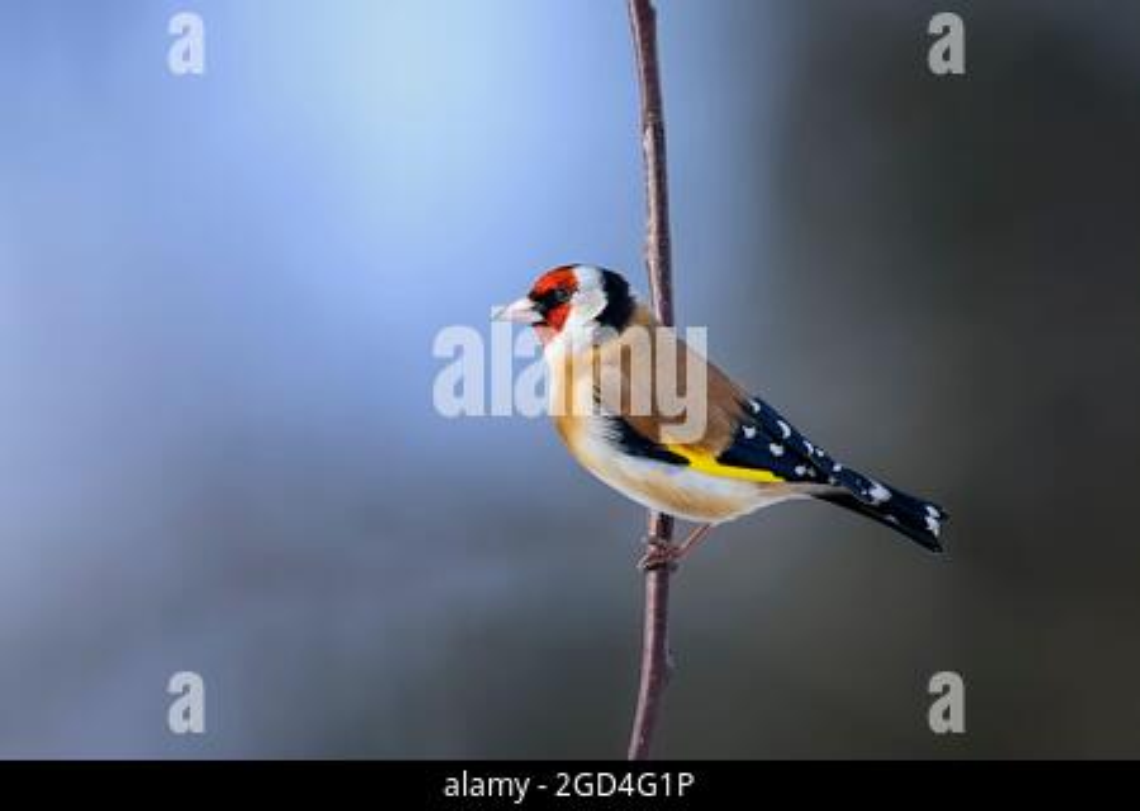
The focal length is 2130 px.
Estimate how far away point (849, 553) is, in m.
0.647
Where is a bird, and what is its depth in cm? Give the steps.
Position in the image: (667, 442)
Edge pixels: (500, 310), (941, 548)
Span in the image = √((941 − 500)² + (548 − 310)²) = 501 px
Actual span ≈ 12.7 cm
Depth = focal length × actual span / span in the image = 2130 × 12.7 / 501 = 54.0 cm
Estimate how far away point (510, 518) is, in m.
0.645
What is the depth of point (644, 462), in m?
0.535
